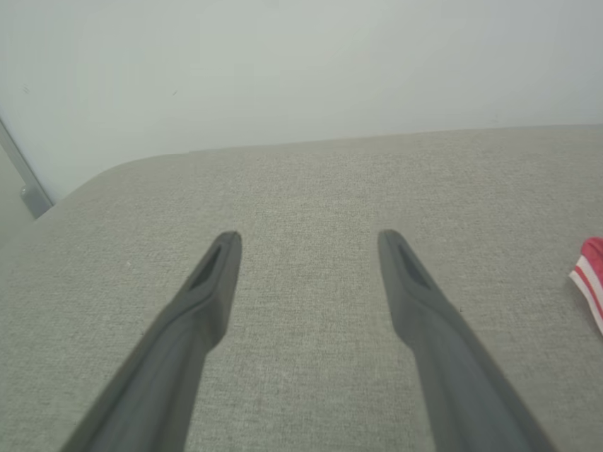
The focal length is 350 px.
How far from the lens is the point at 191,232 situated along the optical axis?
1.039 feet

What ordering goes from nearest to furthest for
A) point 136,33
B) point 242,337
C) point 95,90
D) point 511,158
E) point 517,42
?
point 242,337
point 511,158
point 517,42
point 136,33
point 95,90

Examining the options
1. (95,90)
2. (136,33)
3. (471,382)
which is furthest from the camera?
(95,90)

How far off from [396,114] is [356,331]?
0.508 meters

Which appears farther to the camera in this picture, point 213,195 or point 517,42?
point 517,42

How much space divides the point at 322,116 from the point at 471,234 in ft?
1.469

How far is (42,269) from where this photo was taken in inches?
12.56

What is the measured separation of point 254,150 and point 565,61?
0.530 m

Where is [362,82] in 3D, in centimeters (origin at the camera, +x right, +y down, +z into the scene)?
(10.6, -25.0, 59.2)

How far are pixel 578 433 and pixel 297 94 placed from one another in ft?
1.945

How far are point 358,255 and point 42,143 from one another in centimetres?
81.1

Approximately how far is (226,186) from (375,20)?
37.9cm

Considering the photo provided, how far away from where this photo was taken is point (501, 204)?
0.908ft

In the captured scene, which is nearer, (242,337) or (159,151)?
(242,337)

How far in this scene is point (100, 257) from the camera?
0.312m

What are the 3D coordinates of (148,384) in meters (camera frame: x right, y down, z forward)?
(-0.028, 0.029, 0.064)

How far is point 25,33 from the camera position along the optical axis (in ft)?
2.028

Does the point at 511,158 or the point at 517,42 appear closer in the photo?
the point at 511,158

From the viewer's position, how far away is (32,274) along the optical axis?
0.316 metres

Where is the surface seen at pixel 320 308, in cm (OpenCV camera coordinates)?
(1.2, 5.4, 22.5)

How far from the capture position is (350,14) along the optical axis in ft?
1.745

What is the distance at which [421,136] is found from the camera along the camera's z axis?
1.413 ft

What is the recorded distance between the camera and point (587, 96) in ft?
1.808
